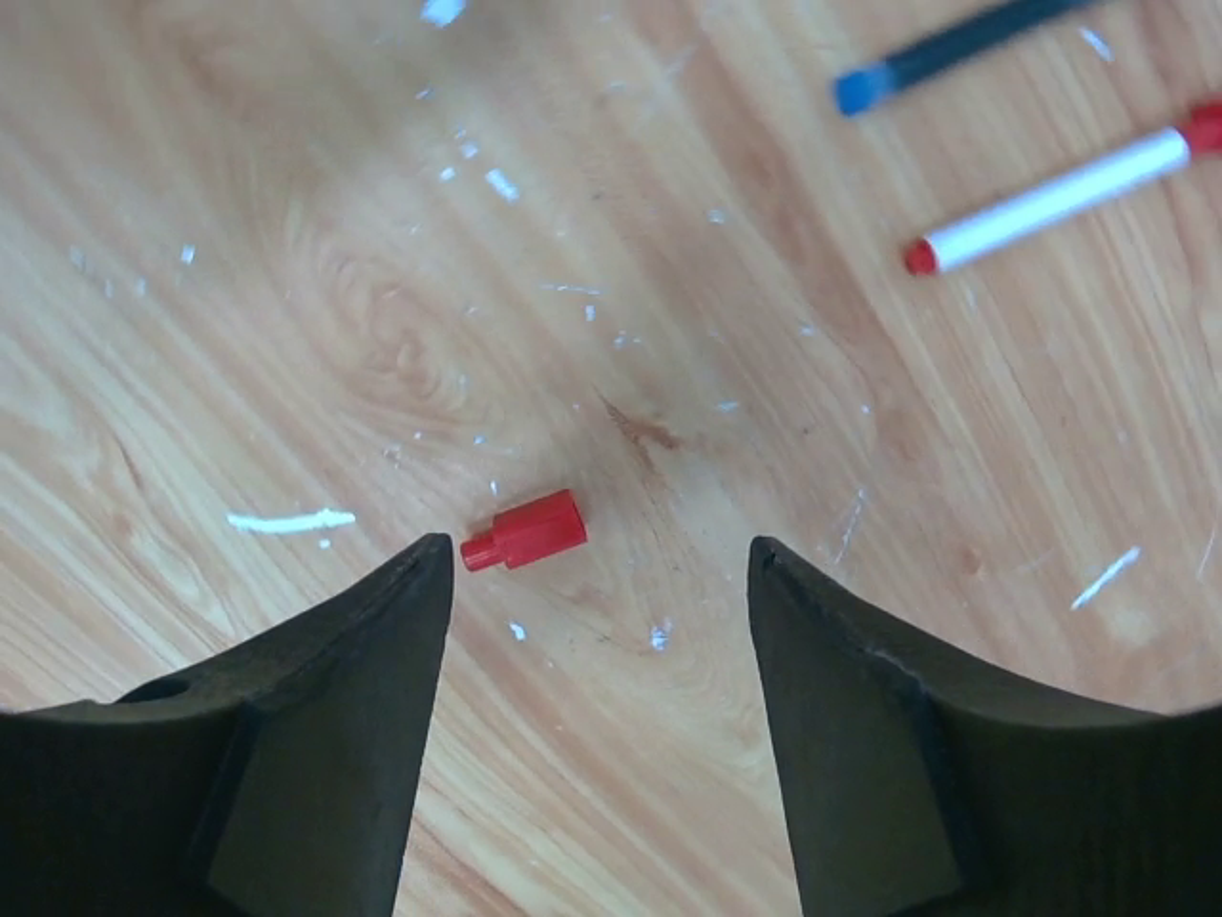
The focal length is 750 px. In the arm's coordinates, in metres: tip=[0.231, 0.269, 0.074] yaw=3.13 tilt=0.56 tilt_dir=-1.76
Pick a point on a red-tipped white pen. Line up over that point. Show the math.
Red-tipped white pen: at (1159, 153)
Going straight down, the gripper lands at: (558, 458)
Offset right in the image ≈ 0.152 m
Offset up in the image ≈ 0.080 m
Image right, in the arm's axes = (cos(yaw), sin(yaw)) = (cos(3.13), sin(3.13)) = (-1.000, 0.012)
Image up, in the arm's axes = (-sin(yaw), cos(yaw)) = (-0.012, -1.000)
Move = offset right * image right + offset up * image up = 0.152 * (-1.000, 0.012) + 0.080 * (-0.012, -1.000) = (-0.153, -0.078) m
New position = tip + move = (0.231, 0.269) + (-0.153, -0.078) = (0.078, 0.191) m
Length of the move = sqrt((-0.153)^2 + (-0.078)^2) = 0.172 m
Lined up before the move (within 0.02 m)? 0.172 >= 0.02, so no
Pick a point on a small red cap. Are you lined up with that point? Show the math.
Small red cap: at (919, 256)
Going straight down, the gripper lands at: (558, 458)
Offset right in the image ≈ 0.094 m
Offset up in the image ≈ 0.054 m
Image right, in the arm's axes = (cos(yaw), sin(yaw)) = (cos(3.13), sin(3.13)) = (-1.000, 0.012)
Image up, in the arm's axes = (-sin(yaw), cos(yaw)) = (-0.012, -1.000)
Move = offset right * image right + offset up * image up = 0.094 * (-1.000, 0.012) + 0.054 * (-0.012, -1.000) = (-0.095, -0.053) m
New position = tip + move = (0.231, 0.269) + (-0.095, -0.053) = (0.136, 0.216) m
Length of the move = sqrt((-0.095)^2 + (-0.053)^2) = 0.109 m
Lined up (within 0.02 m)? 0.109 >= 0.02, so no
